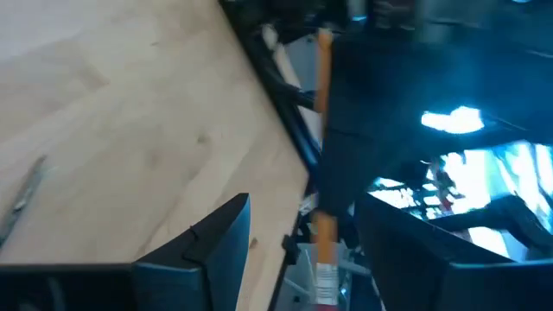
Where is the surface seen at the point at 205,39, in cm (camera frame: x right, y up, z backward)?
(-11.1, 18.1, -42.3)

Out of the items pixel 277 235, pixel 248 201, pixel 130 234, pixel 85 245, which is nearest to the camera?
pixel 248 201

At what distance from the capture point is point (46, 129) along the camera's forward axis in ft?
0.738

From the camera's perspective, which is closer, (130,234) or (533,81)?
(533,81)

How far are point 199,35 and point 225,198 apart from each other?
0.242 m

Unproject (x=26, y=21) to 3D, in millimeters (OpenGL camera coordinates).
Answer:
(-208, 113, -229)

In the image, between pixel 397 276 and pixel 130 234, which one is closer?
pixel 397 276

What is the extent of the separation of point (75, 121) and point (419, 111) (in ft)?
0.890

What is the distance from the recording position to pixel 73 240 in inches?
8.85

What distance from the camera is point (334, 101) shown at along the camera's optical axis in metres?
0.132

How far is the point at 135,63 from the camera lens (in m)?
0.310

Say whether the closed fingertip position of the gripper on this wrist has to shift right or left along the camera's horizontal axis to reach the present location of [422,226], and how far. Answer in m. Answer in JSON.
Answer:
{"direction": "right", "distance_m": 0.029}

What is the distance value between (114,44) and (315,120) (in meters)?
0.468

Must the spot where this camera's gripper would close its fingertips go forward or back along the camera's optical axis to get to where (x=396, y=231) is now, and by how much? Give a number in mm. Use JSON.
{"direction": "back", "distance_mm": 34}

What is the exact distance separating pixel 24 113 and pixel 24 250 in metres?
0.104

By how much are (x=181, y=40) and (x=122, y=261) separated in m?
0.286

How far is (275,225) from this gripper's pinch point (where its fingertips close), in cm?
38.8

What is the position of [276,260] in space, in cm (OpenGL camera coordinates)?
(-0.3, -17.2, -46.8)

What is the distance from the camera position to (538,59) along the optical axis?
0.406 ft

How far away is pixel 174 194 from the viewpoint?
0.319m

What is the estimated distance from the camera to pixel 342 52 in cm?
13.1

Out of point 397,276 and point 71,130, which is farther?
point 71,130

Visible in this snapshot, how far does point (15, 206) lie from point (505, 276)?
0.274 metres

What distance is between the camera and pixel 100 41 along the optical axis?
0.918 feet

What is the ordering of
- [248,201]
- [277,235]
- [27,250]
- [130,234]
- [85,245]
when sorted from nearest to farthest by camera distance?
[248,201] < [27,250] < [85,245] < [130,234] < [277,235]

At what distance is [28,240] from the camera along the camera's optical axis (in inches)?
7.95

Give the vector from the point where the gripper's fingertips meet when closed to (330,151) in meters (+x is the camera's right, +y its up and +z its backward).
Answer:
(0.014, 0.022, -0.023)
